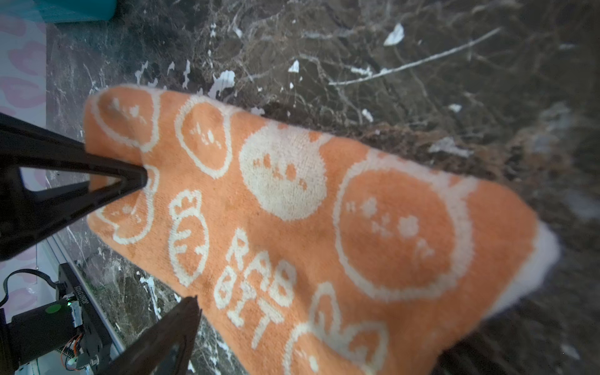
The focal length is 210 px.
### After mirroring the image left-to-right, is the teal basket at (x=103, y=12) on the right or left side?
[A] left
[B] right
B

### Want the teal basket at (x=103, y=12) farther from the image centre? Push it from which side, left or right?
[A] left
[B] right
B

